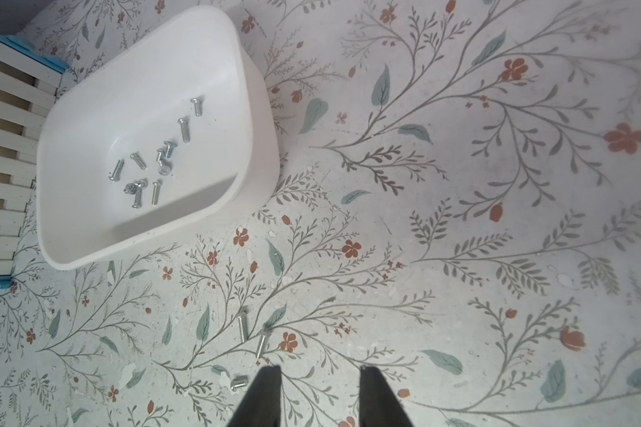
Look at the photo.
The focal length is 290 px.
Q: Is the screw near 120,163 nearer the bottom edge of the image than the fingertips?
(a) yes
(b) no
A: (b)
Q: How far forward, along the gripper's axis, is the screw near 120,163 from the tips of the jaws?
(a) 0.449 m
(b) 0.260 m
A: (b)
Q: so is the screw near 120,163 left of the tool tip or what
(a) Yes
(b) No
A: (a)
